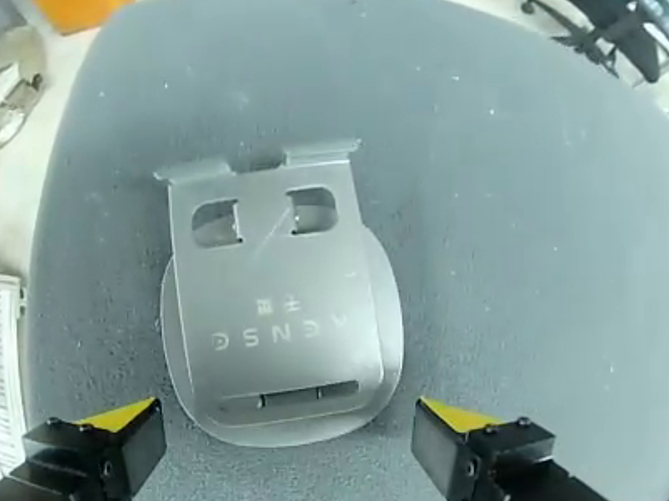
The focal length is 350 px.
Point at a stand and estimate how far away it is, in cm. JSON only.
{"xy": [272, 324], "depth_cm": 10.4}
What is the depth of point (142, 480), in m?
0.086
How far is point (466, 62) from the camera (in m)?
0.138
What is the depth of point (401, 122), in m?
0.134
